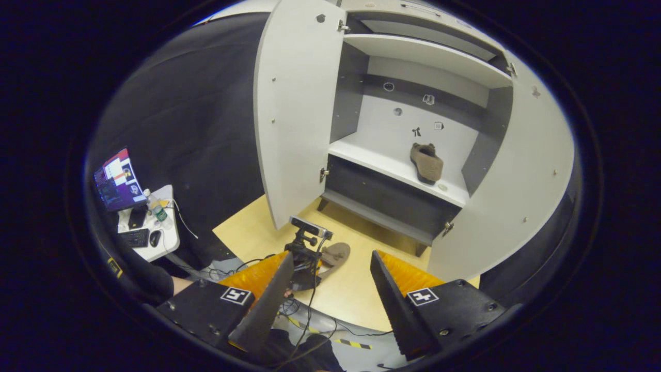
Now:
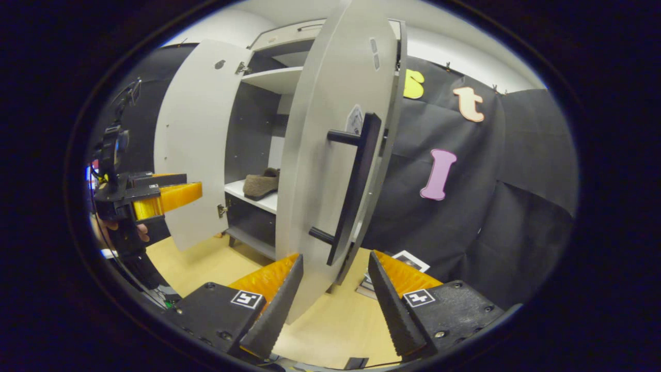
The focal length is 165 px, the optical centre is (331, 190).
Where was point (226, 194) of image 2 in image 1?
[329, 156]
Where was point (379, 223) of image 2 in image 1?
hidden
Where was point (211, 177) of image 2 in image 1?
[317, 138]
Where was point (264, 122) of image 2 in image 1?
[358, 81]
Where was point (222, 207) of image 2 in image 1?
[324, 171]
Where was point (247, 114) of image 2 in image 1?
[346, 71]
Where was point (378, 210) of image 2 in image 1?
hidden
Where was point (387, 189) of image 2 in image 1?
hidden
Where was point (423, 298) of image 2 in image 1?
on the gripper
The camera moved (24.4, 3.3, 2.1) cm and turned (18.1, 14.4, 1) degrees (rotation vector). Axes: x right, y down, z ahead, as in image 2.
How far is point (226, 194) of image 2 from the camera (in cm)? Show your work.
In image 1: (329, 156)
Lens distortion: too large to triangulate
Depth by eye ≈ 53.7 cm
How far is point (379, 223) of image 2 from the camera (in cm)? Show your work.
In image 1: hidden, so can't triangulate
Depth by eye ≈ 94.7 cm
